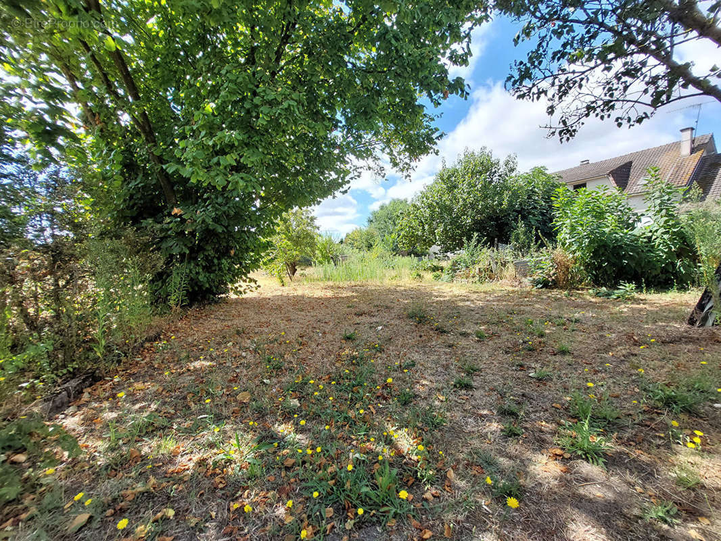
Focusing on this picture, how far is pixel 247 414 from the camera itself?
2.16 meters

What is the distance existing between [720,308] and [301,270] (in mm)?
10674

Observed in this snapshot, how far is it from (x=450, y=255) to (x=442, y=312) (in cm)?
763

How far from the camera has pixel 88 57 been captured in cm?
339

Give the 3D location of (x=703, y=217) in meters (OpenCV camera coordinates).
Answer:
(6.94, -1.07, 5.53)

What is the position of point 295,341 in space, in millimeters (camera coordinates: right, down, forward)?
(-848, 927, 3555)

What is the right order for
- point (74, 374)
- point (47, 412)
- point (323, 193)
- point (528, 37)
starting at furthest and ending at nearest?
point (323, 193), point (528, 37), point (74, 374), point (47, 412)

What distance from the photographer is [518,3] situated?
3424 mm

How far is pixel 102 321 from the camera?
263cm

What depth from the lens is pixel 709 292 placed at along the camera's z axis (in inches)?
127

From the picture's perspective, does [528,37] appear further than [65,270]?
Yes

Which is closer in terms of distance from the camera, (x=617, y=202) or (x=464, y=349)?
(x=464, y=349)

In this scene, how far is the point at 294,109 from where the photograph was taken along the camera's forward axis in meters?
3.31

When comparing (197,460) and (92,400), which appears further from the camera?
(92,400)

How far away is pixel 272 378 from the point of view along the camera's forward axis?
8.82ft

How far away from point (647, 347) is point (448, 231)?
9949 mm

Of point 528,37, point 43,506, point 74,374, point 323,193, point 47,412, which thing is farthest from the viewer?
point 323,193

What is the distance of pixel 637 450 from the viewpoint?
170cm

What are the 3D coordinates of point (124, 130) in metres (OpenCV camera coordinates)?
(-3.73, -2.22, 4.34)

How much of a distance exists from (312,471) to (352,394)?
0.79 meters

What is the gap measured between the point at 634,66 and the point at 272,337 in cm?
586

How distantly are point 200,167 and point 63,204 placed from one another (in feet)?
4.45

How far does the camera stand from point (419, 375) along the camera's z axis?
2.71 m
